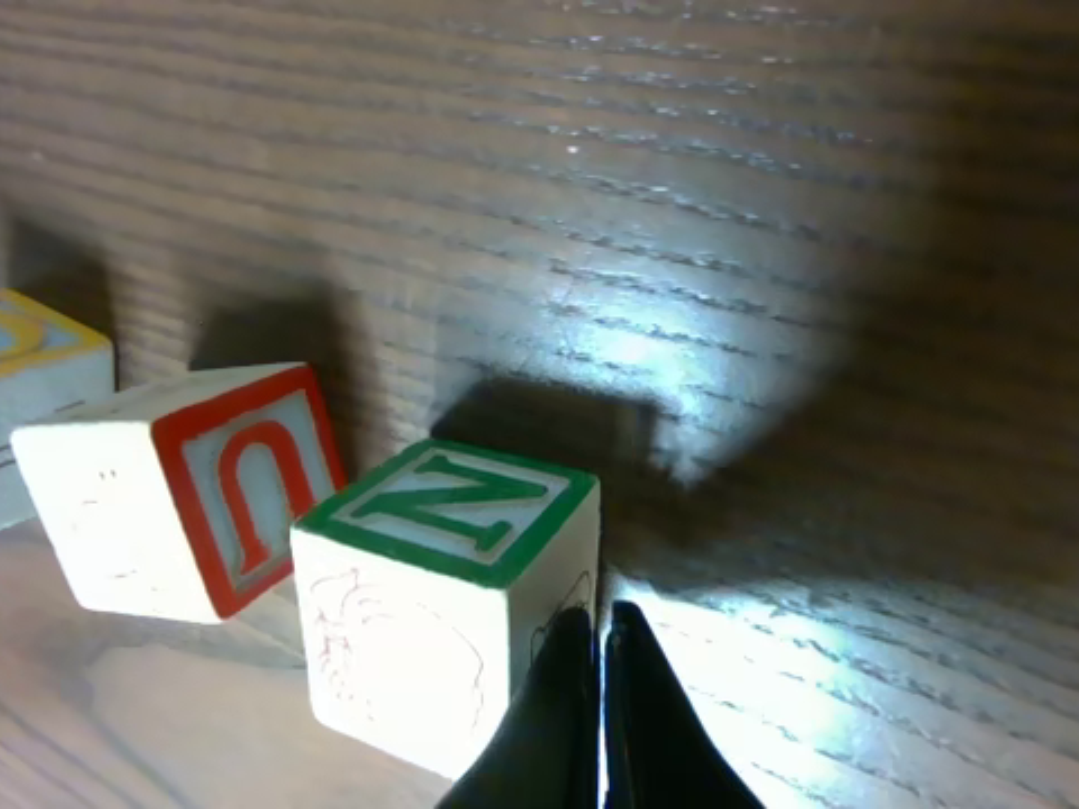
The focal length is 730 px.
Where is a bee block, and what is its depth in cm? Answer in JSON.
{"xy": [443, 551], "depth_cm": 8.4}
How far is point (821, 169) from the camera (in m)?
0.077
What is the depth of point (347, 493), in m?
0.093
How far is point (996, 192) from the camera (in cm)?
7.2
